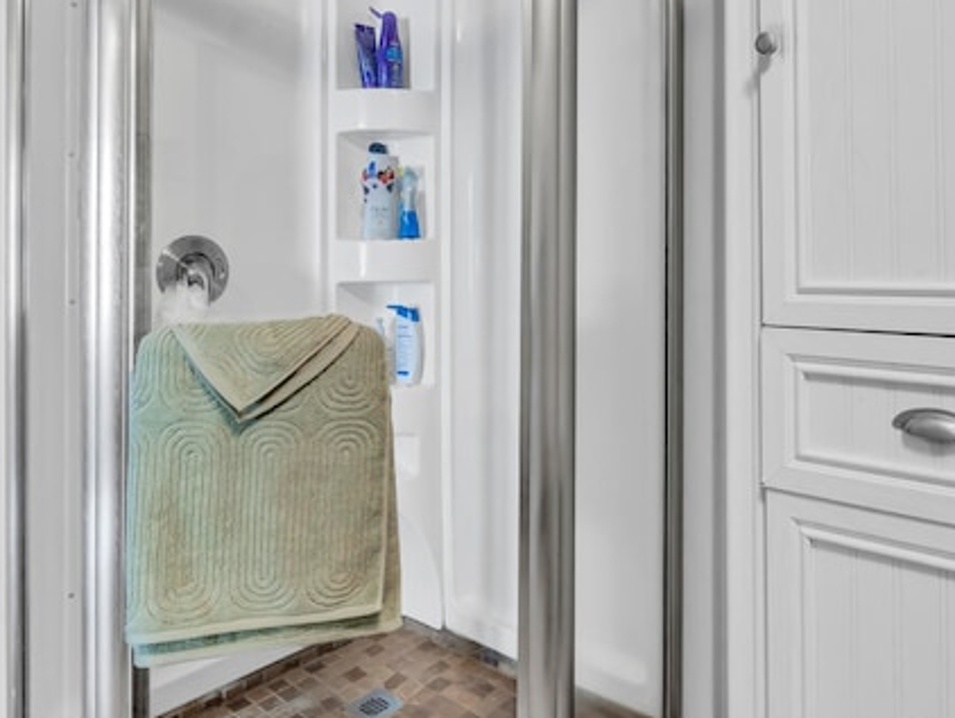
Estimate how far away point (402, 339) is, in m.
1.480
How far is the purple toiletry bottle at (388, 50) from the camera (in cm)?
158.8
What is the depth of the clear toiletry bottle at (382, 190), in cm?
157.0
